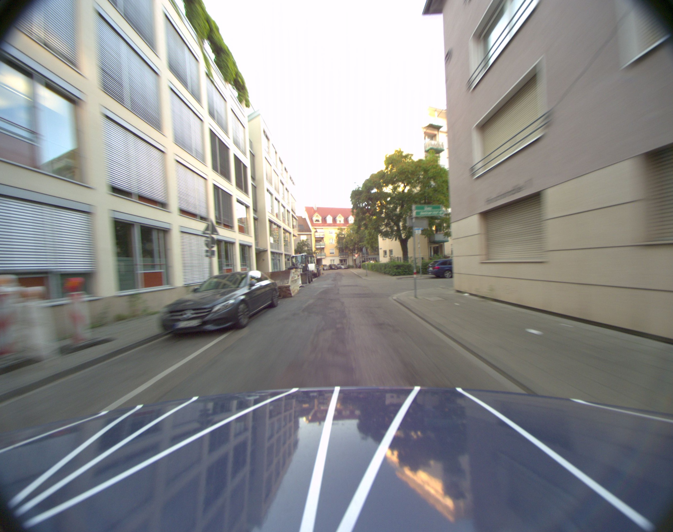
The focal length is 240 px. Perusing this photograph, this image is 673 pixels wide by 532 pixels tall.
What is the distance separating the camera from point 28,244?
542 cm

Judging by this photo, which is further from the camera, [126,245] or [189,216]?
[189,216]

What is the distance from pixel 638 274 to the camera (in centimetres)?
356

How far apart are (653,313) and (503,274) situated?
3.09 m

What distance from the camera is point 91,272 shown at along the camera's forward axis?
6754mm

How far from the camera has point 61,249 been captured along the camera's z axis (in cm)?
607

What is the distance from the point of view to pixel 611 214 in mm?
3864

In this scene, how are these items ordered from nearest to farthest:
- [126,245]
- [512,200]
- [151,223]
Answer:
[512,200]
[151,223]
[126,245]

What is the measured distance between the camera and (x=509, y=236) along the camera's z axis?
6560mm

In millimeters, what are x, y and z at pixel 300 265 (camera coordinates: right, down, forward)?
(-2957, -266, 18904)

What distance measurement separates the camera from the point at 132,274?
8152 millimetres

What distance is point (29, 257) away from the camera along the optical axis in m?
5.42

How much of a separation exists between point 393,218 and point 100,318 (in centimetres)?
2214

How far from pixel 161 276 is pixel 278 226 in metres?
19.6

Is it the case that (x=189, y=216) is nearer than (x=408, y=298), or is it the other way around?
(x=408, y=298)

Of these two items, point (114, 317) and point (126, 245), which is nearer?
point (114, 317)

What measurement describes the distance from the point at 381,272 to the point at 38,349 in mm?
25051

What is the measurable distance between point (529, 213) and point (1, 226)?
11862 mm

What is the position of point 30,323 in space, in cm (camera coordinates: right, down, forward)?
(-501, 89, 385)

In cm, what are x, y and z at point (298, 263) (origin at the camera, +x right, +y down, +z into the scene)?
(-318, -42, 1909)

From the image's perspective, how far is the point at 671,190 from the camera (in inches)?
131

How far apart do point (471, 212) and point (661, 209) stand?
456 centimetres

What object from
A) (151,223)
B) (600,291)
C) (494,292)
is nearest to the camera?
(600,291)
